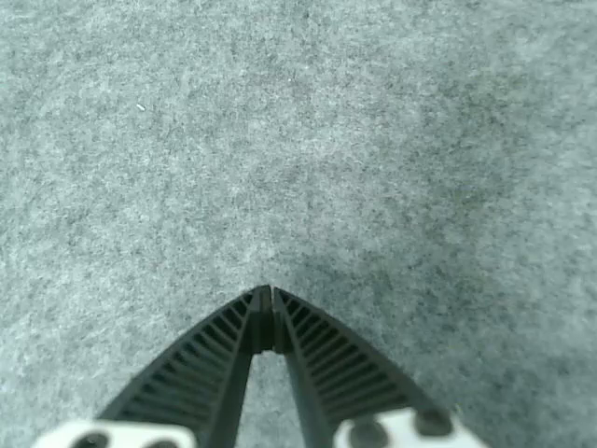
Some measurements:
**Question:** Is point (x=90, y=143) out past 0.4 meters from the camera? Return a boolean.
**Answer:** false

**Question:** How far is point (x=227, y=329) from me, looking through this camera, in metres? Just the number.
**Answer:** 0.113

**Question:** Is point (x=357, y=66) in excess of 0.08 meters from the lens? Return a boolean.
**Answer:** true

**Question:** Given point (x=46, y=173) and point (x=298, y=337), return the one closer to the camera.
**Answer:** point (x=298, y=337)

